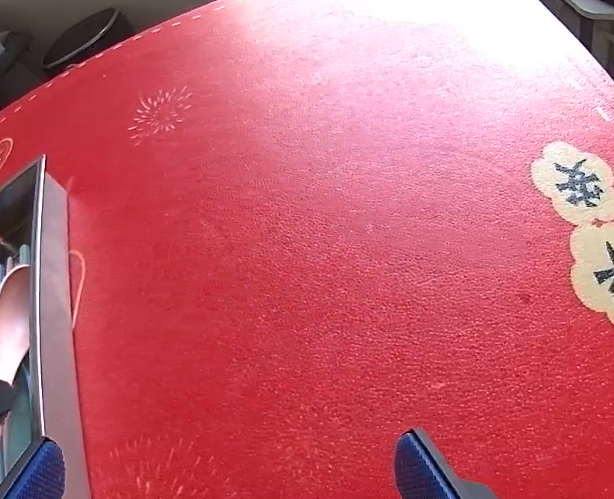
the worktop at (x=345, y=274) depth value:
9 inches
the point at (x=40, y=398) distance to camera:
7 inches
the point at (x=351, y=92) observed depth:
12 inches
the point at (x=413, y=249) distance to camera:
9 inches
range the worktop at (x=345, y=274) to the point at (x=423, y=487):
5 inches
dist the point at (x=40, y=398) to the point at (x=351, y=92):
11 inches
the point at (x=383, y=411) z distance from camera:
7 inches
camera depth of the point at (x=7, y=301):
9 inches
